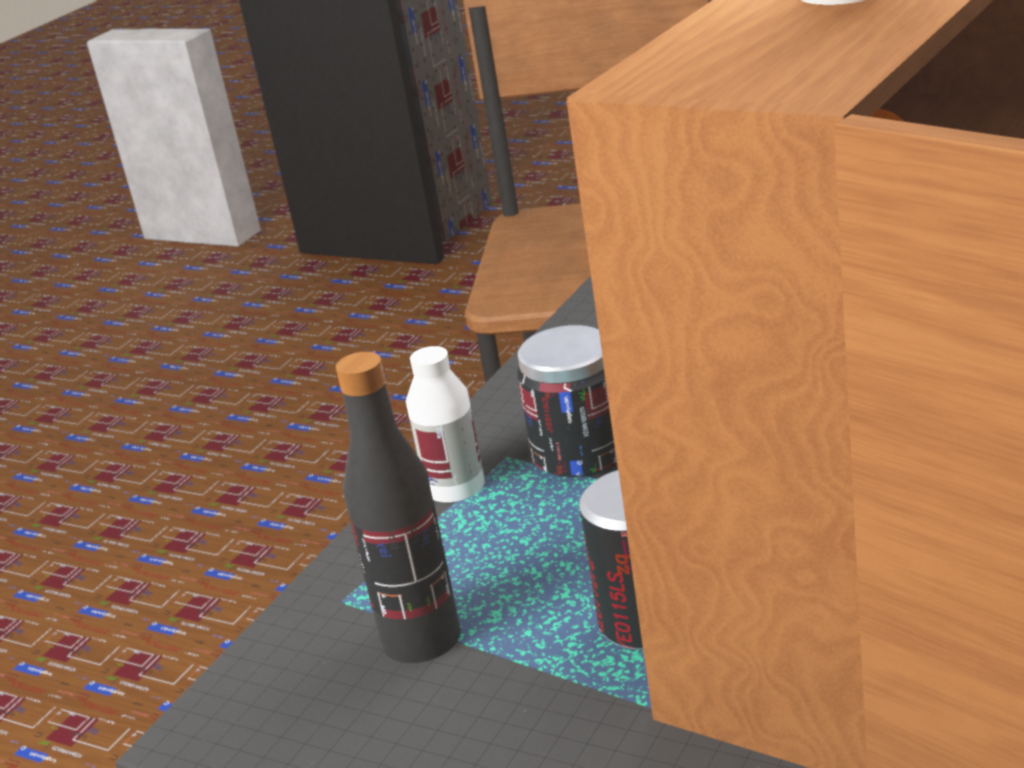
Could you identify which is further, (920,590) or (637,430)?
(637,430)

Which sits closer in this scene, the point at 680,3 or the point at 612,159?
the point at 612,159

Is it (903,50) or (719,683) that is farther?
(719,683)

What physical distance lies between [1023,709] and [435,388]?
569mm

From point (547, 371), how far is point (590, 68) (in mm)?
1315

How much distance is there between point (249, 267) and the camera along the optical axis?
3.738 metres

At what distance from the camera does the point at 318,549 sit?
2.580 m

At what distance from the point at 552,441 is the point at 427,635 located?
23.8cm

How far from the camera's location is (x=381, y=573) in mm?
1038

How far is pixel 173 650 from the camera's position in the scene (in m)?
2.389

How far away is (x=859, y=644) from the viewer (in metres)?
0.854

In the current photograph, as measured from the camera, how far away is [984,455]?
2.360 ft

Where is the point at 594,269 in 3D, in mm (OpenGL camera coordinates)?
(46, 63, -827)

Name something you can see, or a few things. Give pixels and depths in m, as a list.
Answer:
- bottle (444, 427): 1.218 m

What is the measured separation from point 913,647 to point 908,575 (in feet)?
0.158

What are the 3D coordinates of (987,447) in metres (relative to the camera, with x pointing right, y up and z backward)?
(0.228, -0.030, -0.716)

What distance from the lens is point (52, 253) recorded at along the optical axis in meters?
4.036

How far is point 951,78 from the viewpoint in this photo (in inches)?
43.04
